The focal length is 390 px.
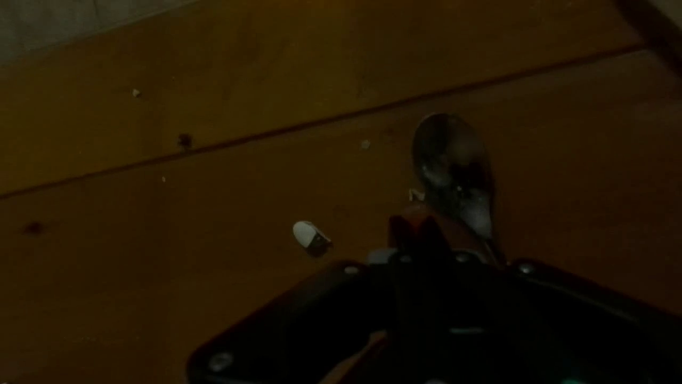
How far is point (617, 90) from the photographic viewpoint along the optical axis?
17.7 centimetres

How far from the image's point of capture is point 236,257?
8.87 inches

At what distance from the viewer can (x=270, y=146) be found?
21.6cm

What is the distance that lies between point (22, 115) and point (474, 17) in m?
0.279

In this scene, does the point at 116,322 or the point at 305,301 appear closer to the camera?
the point at 305,301

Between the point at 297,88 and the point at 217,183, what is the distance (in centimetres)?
7.1

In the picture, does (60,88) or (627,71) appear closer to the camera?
(627,71)

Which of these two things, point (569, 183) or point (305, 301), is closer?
point (305, 301)

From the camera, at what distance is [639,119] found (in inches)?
6.92

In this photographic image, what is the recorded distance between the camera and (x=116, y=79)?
9.23 inches

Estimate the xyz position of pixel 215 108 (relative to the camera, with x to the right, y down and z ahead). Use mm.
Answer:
(-73, -49, 222)

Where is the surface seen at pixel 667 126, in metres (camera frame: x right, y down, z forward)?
(0.144, -0.030, 0.174)

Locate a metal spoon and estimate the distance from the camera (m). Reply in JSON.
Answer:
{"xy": [451, 154], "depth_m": 0.186}

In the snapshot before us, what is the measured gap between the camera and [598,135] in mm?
180

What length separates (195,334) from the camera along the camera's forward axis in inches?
9.27

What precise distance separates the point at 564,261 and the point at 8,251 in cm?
33.8

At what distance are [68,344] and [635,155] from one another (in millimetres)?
341

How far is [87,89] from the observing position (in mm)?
239
